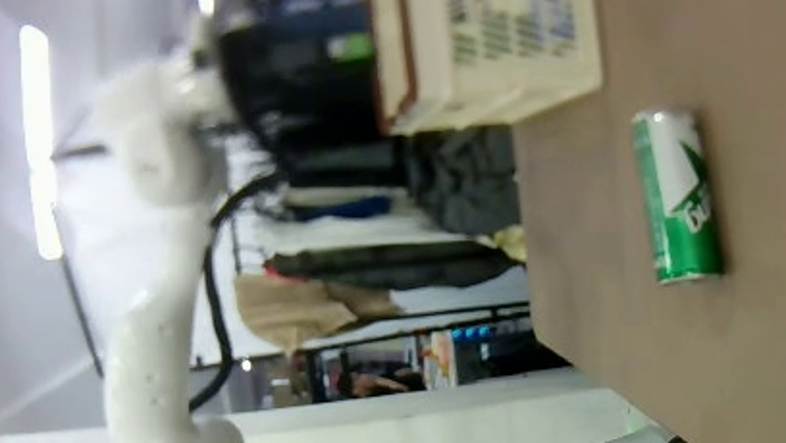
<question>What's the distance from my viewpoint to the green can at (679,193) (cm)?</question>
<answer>49.0 centimeters</answer>
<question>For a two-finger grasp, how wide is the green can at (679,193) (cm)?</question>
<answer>5.1 centimeters</answer>
